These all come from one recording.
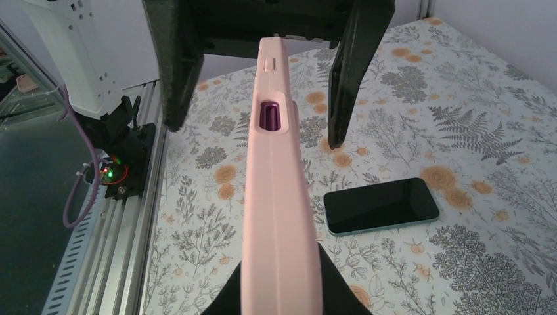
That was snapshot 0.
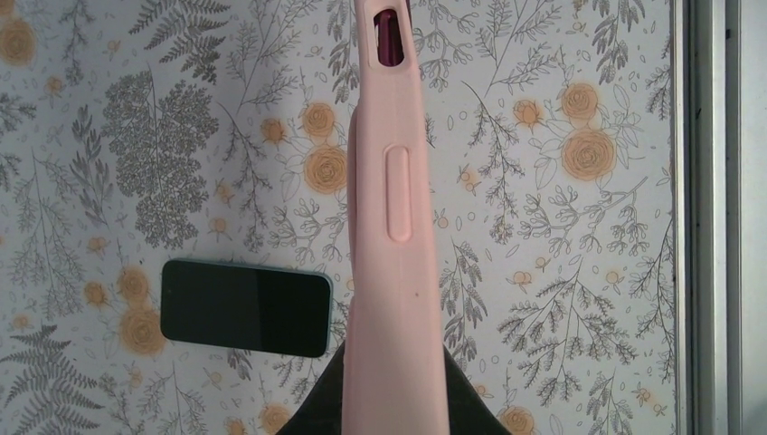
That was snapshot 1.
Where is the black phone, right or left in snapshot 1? left
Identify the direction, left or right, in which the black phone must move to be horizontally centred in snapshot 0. left
